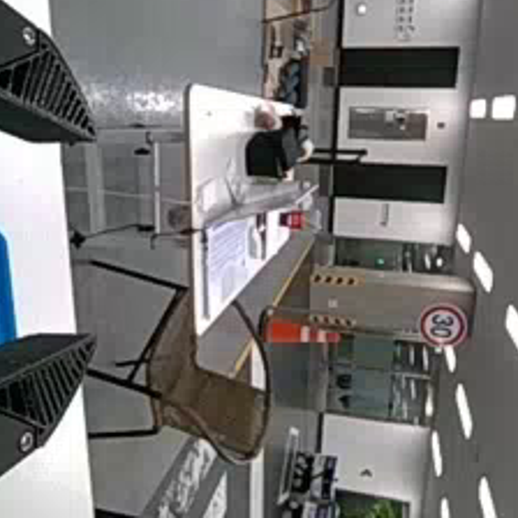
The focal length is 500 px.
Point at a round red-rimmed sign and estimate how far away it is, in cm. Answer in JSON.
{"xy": [442, 317], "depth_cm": 491.2}
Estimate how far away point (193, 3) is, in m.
2.937
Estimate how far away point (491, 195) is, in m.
7.350
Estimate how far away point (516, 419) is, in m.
5.340
